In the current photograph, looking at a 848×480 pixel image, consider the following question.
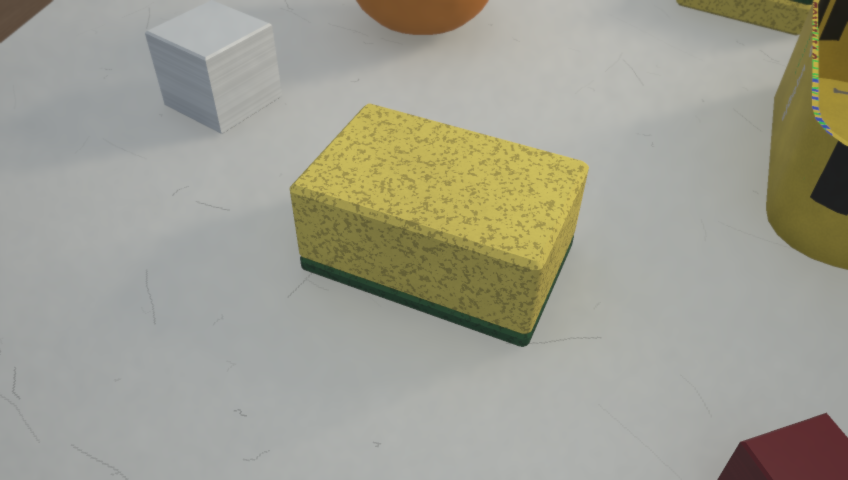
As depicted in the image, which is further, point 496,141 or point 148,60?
point 148,60

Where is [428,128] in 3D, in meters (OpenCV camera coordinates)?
(0.002, -0.041, 0.265)

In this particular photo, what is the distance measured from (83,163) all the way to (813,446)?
0.29 metres

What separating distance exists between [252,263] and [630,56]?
0.761 ft

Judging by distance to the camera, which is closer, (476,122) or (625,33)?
(476,122)

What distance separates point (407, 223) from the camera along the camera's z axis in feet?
0.75

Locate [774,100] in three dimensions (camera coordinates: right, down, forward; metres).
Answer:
(0.170, -0.068, 0.352)

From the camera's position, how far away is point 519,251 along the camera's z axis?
21.9cm

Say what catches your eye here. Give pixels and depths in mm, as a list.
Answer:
- block [215, 65]: 306 mm

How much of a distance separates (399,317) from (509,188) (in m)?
0.06

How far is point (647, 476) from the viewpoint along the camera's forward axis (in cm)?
21.0

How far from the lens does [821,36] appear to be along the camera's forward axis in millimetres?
348

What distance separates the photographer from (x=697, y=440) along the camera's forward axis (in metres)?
0.22

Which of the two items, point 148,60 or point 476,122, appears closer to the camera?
point 476,122

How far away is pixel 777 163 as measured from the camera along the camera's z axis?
298 mm

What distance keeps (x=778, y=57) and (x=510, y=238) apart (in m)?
0.25

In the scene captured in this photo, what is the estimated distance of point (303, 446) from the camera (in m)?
0.22

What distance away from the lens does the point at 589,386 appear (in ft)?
0.76
